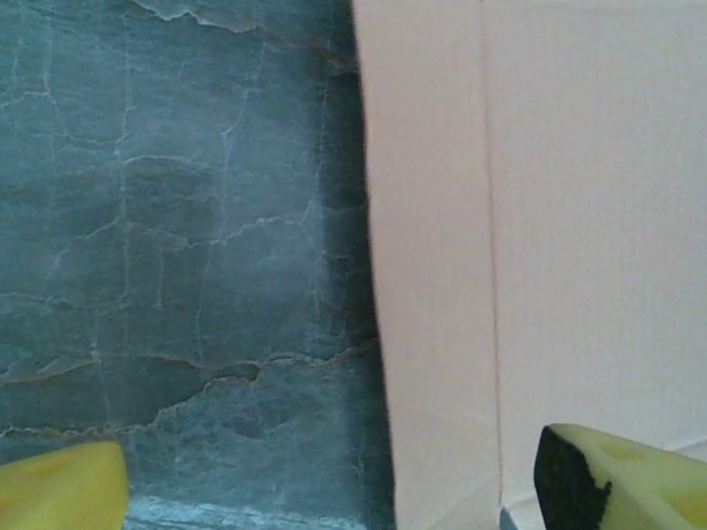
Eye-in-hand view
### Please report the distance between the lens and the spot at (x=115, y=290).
approx. 11.5cm

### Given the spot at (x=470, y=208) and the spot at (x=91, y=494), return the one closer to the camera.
the spot at (x=91, y=494)

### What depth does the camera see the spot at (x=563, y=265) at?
approx. 15.9cm

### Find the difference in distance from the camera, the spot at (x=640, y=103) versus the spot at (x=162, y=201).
approx. 4.7cm

